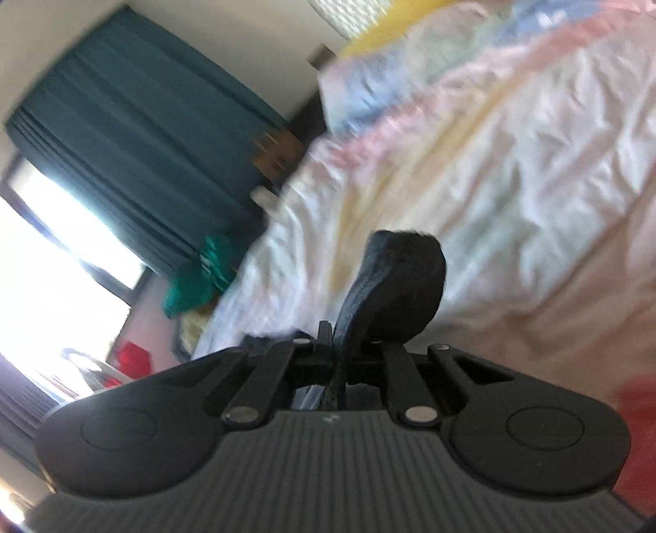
From the camera's point of view, is the spot at [189, 83] or the spot at [443, 324] farther away? The spot at [189, 83]
What is the true 3D distance from the spot at [497, 227] to the spot at [120, 170]? Approx. 188.6 cm
Is the spot at [120, 170] nearer to the camera than the spot at [457, 339], or the other way round? The spot at [457, 339]
